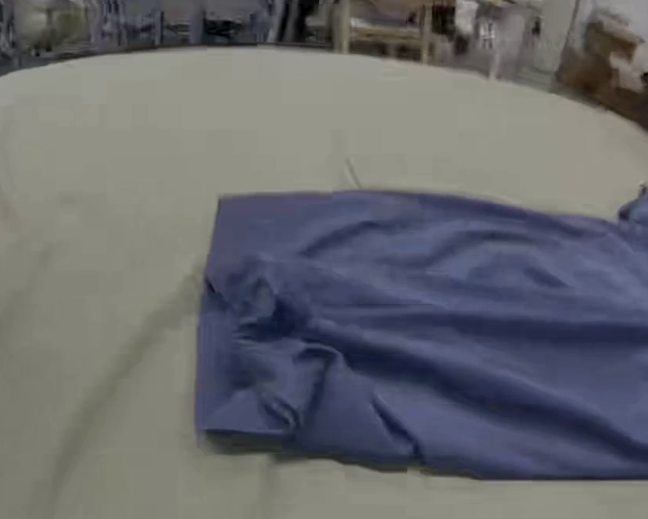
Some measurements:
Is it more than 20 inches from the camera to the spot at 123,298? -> nope
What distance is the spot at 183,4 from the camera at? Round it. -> 122 inches
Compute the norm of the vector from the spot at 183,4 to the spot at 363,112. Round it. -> 126 inches
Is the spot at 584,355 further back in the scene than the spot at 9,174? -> nope
